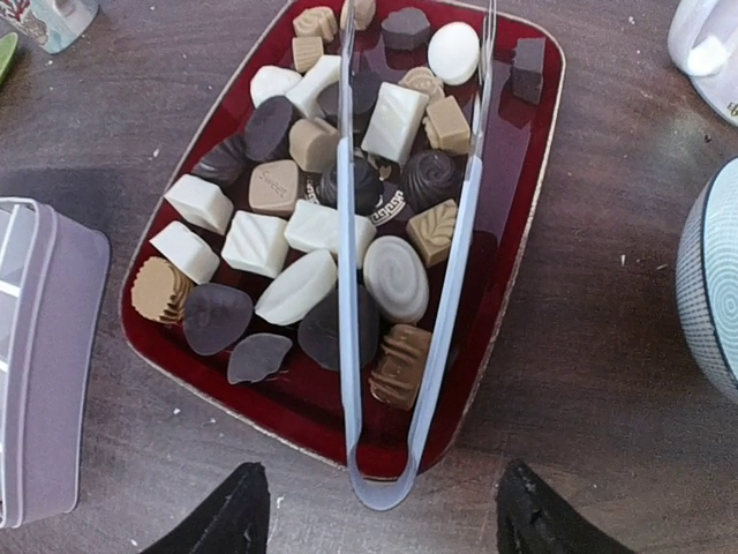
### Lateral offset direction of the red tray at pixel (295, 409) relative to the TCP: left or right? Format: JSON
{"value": "left"}

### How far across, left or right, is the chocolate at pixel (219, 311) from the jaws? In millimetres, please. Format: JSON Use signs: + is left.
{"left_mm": 68}

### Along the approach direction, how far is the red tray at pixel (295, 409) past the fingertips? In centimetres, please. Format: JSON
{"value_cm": 6.1}

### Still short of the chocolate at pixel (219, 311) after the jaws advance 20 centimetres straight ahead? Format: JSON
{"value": false}

